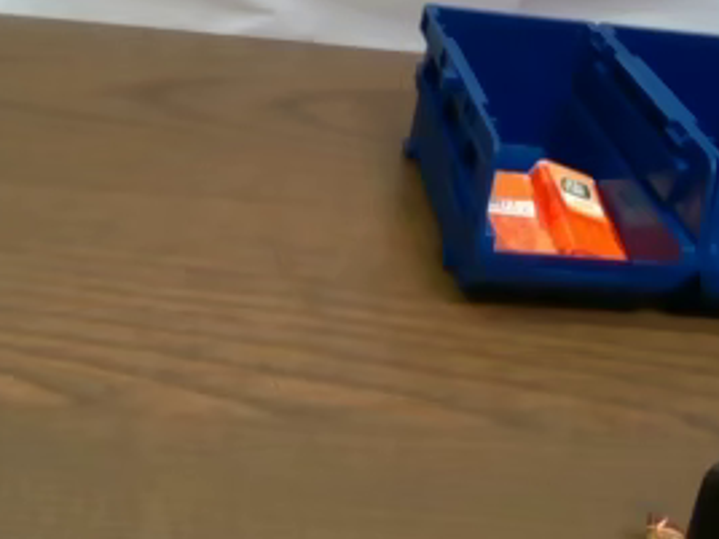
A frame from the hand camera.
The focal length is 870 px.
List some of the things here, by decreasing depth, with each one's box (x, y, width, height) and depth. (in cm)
1. blue plastic bin: [405, 8, 311, 287]; 48.4 cm
2. orange small box: [488, 161, 140, 99]; 41.0 cm

